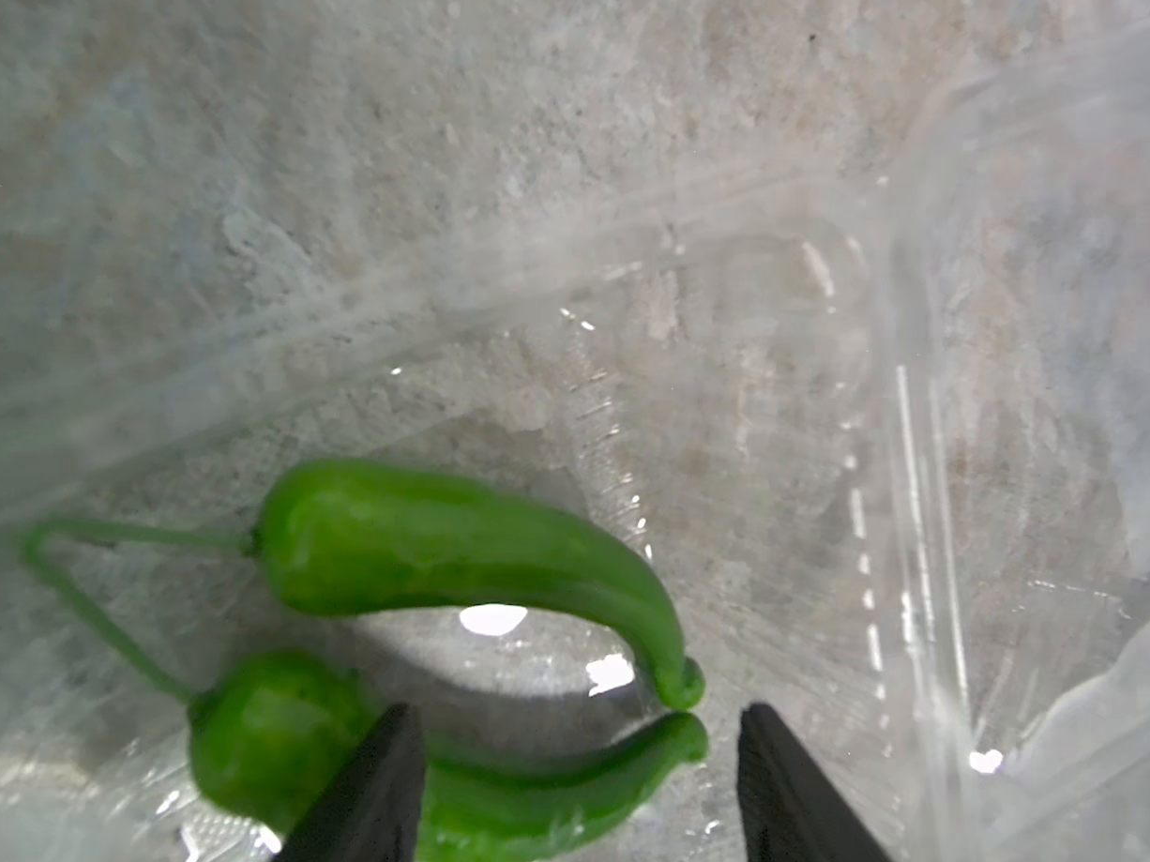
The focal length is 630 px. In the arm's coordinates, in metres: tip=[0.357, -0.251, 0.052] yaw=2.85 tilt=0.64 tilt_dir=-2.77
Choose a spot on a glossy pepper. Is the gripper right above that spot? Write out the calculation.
Glossy pepper: pixel (279, 725)
Spot straight below the gripper: (497, 630)
Error right in the picture ≈ -0.040 m
Error up in the picture ≈ 0.005 m (as if seen from straight overhead; perspective puts the point's pixel below the landing spot)
Picture right, in the arm's axes = (cos(yaw), sin(yaw)) = (cos(2.85), sin(2.85)) = (-0.958, 0.287)
Picture up, in the arm's axes = (-sin(yaw), cos(yaw)) = (-0.287, -0.958)
Move = error right × picture right + error up × picture up = -0.040 × (-0.958, 0.287) + 0.005 × (-0.287, -0.958) = (0.037, -0.016) m
New position = tip + move = (0.357, -0.251) + (0.037, -0.016) = (0.394, -0.267) m
Length of the move = √(0.037² + (-0.016)²) = 0.040 m
Lined up (within 0.02 m)? 0.040 ≥ 0.02, so no
